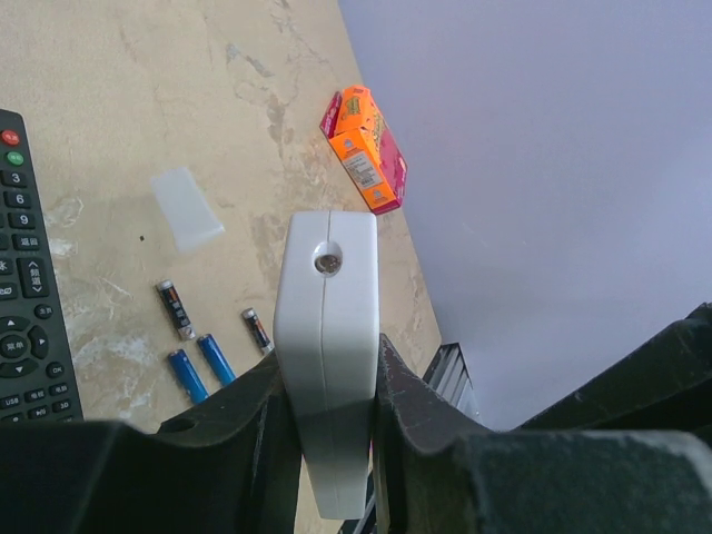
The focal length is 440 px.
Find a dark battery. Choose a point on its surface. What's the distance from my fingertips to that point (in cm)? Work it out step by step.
Where the fingertips would meet: at (339, 342), depth ~ 14.8 cm
Dark battery: at (169, 295), depth ~ 28.6 cm
Ahead = object depth - fingertip depth = 28.6 - 14.8 = 13.8 cm
Right of the fingertips ~ -12.0 cm
Down from the fingertips ~ -0.8 cm
Total distance = sqrt(ahead**2 + right**2 + down**2) = sqrt(13.8**2 + (-12.0)**2 + (-0.8)**2) = 18.3 cm
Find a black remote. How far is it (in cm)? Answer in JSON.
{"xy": [38, 383], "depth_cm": 19.5}
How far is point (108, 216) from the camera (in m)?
0.27
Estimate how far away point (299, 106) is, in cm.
50.1
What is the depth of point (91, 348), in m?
0.24
